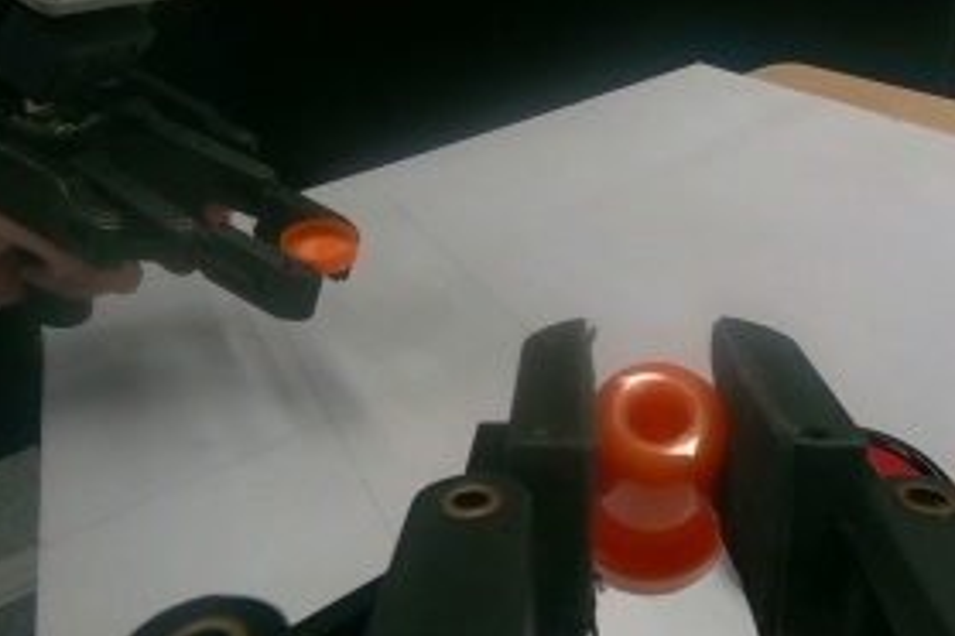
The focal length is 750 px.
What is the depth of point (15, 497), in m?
1.246
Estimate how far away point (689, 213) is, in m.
0.405
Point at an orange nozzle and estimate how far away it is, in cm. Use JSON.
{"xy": [320, 241], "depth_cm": 26.9}
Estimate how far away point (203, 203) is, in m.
0.288
